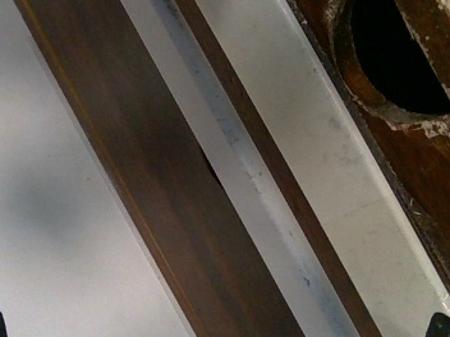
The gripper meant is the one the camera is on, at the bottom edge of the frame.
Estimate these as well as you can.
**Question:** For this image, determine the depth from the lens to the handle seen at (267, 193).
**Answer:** 0.134 meters

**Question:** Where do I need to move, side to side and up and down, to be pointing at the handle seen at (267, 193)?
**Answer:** 0.019 meters to the right, then 0.007 meters up

